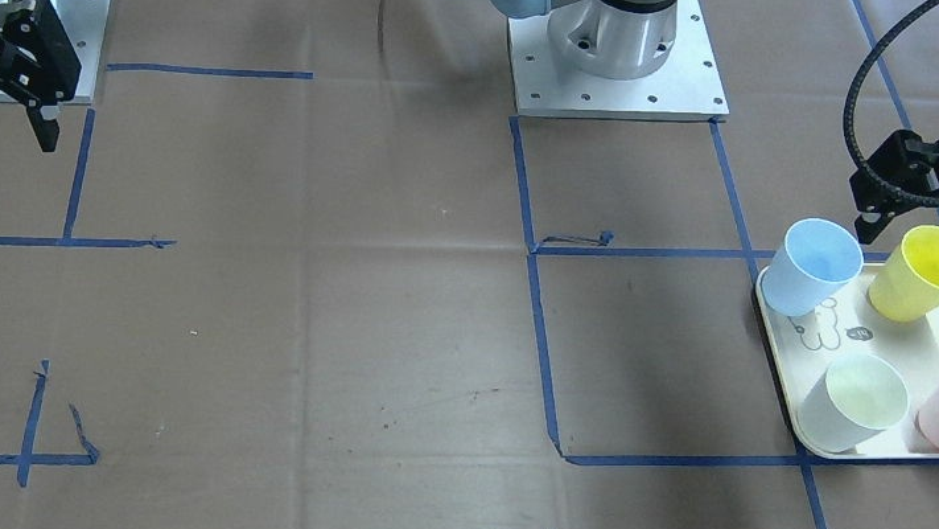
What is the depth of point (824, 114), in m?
1.101
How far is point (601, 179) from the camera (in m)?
1.035
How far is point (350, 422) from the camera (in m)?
0.872
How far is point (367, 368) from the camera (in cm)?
90.6
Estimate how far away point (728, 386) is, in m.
0.914
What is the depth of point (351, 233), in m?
0.984
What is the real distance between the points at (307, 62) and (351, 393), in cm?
43.7
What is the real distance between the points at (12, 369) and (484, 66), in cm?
63.8
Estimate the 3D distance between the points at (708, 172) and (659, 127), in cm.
8.1
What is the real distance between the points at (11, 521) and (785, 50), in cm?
104.1
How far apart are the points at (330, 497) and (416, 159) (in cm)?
40.9
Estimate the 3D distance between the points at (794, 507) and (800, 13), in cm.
68.0
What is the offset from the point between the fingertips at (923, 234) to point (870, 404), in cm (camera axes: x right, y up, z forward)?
5.2, -14.2, 17.0
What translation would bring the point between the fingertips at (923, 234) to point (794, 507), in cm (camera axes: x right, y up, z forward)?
-2.2, -23.7, 16.5
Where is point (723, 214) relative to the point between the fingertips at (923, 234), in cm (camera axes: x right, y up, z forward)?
-2.4, 5.4, 33.4
